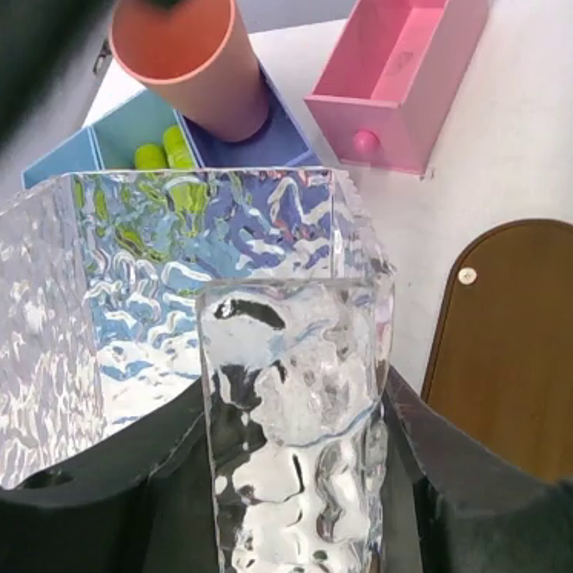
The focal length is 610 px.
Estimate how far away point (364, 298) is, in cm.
9.5
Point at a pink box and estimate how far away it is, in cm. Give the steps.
Position in the image: (406, 2)
Opposite edges: (347, 22), (464, 70)
Span in the image = √((464 - 347)² + (70 - 22)²) = 126 px
Actual span ≈ 9.7 cm
Distance from the camera = focal length × actual span / span in the image = 610 × 9.7 / 126 = 47.0 cm
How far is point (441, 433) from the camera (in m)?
0.094
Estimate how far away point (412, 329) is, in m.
0.402
